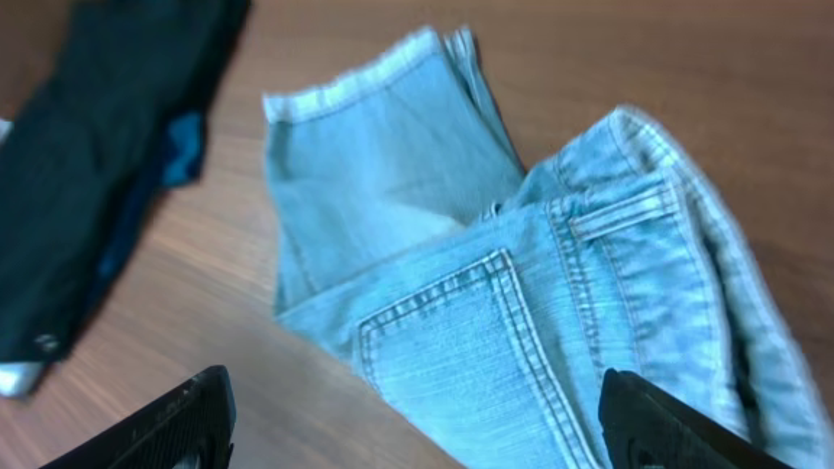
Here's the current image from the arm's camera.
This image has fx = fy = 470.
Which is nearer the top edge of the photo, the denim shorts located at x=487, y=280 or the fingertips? The denim shorts located at x=487, y=280
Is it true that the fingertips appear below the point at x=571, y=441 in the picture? No
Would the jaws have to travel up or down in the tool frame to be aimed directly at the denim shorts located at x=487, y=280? Down
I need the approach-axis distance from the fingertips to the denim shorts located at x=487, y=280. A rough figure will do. Roughly 6 inches
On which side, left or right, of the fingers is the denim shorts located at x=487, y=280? Right
